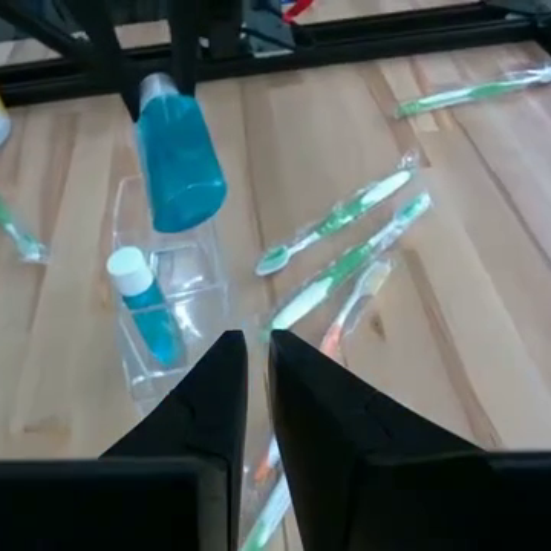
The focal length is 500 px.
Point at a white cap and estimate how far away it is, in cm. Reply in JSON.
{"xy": [126, 265], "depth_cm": 29.0}
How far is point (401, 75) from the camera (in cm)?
55.6
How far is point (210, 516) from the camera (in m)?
0.04
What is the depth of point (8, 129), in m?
0.56
